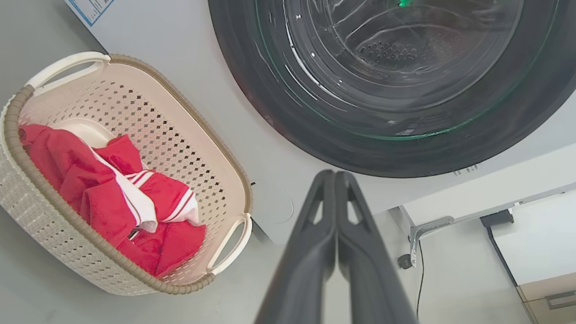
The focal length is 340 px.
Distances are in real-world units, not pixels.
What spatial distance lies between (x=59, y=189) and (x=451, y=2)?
473 mm

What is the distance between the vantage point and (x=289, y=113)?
1.493 ft

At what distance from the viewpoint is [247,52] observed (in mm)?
430

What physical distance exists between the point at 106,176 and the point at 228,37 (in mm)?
212

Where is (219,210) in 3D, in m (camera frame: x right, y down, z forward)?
(-0.092, 0.066, 0.481)

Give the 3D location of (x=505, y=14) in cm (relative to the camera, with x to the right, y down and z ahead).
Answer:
(25.2, -17.2, 34.7)

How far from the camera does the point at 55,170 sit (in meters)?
0.357

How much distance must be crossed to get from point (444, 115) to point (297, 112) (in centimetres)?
19.5

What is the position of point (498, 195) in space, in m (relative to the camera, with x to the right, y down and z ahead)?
(0.706, 0.114, 1.047)

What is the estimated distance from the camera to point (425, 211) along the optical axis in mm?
1193

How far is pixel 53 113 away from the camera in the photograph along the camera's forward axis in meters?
0.409

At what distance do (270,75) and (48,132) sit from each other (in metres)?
0.248

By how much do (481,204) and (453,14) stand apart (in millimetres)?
915

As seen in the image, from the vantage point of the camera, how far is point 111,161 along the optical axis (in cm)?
43.6

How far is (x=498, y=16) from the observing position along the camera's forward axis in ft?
1.156

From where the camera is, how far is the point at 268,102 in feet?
1.489

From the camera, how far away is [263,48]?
0.427 metres

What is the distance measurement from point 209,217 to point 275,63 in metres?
0.227
